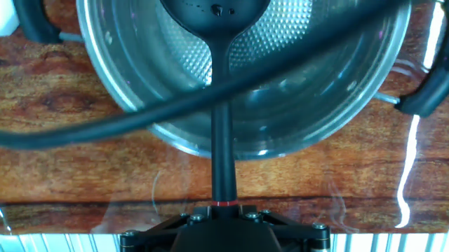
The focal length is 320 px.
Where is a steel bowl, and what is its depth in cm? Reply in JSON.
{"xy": [150, 58], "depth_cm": 35.9}
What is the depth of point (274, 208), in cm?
46.7
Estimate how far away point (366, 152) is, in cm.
42.3
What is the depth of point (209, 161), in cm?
44.2
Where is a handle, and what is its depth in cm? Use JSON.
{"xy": [41, 31], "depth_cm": 28.3}
